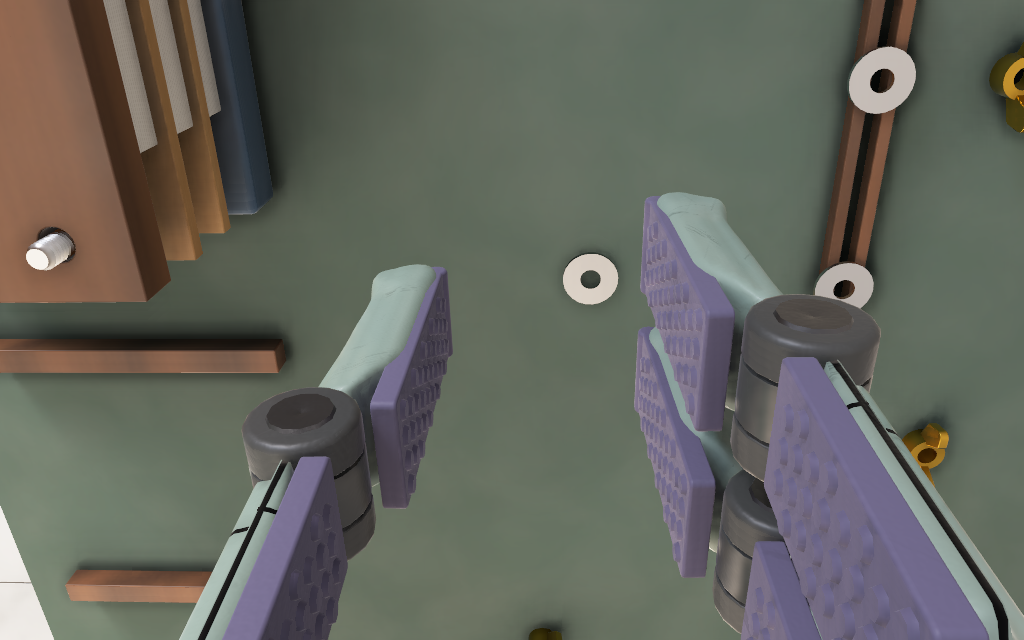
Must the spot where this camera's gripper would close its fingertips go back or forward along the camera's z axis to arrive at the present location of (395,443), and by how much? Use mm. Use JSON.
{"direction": "back", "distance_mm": 27}

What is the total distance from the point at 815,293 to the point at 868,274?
0.02 metres

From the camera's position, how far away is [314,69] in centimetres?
30.2

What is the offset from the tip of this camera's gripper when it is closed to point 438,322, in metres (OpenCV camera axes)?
(-0.018, -0.005, 0.001)

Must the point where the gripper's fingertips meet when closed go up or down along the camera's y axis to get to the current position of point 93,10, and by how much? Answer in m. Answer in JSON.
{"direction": "up", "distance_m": 0.085}

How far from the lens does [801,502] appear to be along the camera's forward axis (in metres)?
0.07

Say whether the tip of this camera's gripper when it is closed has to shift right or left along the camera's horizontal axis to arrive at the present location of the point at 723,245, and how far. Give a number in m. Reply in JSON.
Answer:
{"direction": "right", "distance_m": 0.025}

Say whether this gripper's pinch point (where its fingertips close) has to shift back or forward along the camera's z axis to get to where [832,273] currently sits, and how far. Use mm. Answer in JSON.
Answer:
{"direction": "forward", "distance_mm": 189}

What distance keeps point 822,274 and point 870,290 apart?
0.02 metres

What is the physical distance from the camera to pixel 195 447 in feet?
1.27

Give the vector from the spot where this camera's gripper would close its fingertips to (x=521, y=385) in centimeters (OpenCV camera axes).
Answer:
(-0.1, 2.5, 23.1)

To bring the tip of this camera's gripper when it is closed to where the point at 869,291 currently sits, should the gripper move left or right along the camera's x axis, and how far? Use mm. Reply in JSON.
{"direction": "right", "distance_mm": 145}

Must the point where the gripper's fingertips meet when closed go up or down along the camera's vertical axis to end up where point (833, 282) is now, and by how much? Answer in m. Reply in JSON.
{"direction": "up", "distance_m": 0.022}

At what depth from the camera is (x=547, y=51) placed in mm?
295

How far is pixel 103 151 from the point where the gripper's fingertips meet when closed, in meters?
0.14

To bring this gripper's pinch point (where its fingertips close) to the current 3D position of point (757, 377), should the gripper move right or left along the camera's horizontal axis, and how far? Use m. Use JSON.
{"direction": "right", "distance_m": 0.023}

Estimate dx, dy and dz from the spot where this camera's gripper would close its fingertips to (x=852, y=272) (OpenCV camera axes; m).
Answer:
(0.136, -0.026, 0.188)

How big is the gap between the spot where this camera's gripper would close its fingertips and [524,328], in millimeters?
218

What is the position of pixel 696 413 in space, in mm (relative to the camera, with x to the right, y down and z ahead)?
(24, 12, 100)

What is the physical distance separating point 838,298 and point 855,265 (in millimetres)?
16
